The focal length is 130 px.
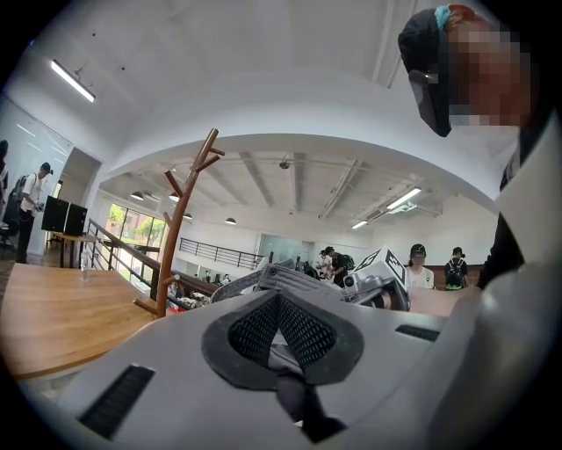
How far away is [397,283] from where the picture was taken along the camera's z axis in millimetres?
151

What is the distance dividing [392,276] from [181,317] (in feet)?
0.827

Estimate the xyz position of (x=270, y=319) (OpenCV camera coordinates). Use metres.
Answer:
(-0.008, 0.071, 0.086)

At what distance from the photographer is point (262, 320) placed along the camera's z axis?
78 mm

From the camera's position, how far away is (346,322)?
54 millimetres

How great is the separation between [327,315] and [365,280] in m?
0.173

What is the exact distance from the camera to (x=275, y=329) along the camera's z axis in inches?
3.56

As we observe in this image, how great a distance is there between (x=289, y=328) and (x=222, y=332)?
5.3cm

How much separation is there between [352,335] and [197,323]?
0.078m

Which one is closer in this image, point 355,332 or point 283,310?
point 355,332

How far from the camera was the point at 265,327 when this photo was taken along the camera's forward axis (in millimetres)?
79

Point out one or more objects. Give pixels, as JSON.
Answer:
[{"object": "slim brown wooden coat rack", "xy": [173, 235]}, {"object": "light wooden counter", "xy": [52, 316]}]

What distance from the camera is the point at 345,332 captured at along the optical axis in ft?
0.155

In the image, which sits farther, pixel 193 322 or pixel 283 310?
pixel 283 310

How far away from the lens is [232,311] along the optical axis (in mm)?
67

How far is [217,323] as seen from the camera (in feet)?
0.182

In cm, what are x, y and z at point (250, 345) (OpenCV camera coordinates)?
(-1.9, 7.5, 6.3)
